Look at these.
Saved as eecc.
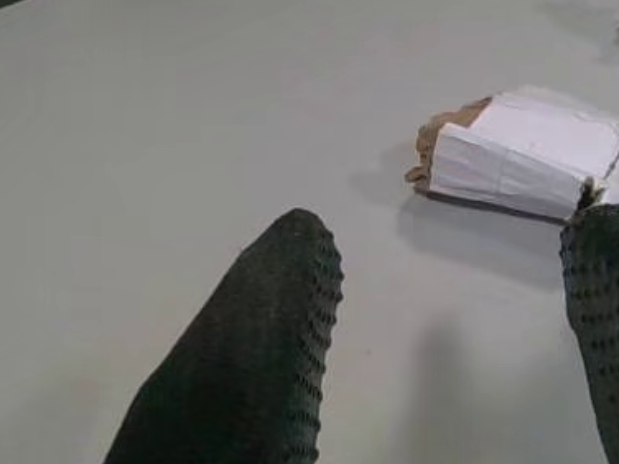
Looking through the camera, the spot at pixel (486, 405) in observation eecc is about 18.3 centimeters away.
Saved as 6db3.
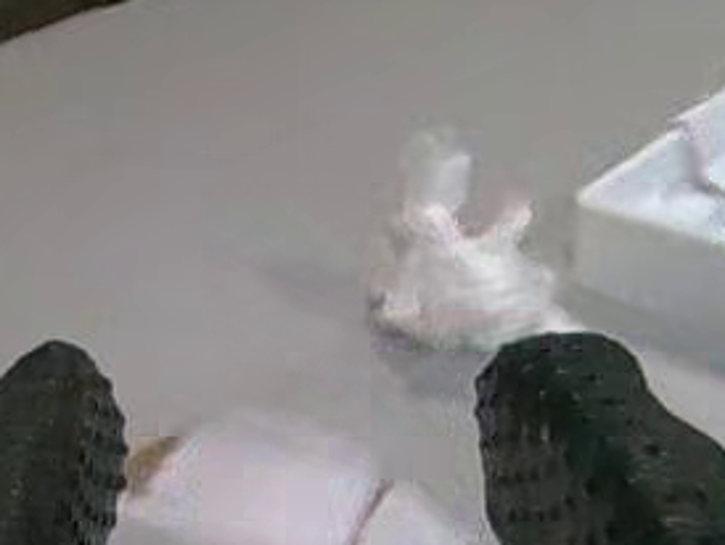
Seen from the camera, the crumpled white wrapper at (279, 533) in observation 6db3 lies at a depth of 24.2 centimeters.
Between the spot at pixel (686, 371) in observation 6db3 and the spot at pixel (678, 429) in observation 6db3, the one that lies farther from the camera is the spot at pixel (686, 371) in observation 6db3.
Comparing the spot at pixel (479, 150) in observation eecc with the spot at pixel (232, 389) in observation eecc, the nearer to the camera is the spot at pixel (232, 389) in observation eecc.
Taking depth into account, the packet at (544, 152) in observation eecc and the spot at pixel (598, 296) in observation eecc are 14.2 centimeters apart.
